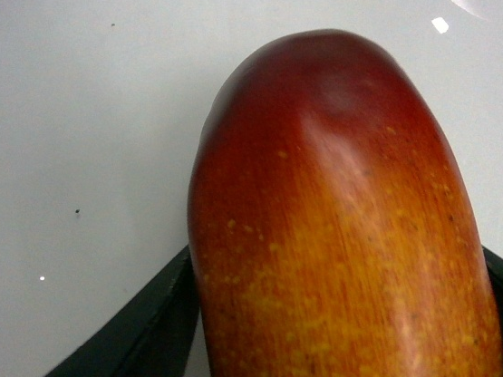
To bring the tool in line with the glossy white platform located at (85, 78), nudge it left.
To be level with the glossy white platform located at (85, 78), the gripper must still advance 2.0 inches.
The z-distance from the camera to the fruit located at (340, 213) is 2.4 inches.
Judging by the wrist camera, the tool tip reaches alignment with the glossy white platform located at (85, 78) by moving up.
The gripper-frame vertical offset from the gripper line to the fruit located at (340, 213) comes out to 1.3 inches up.
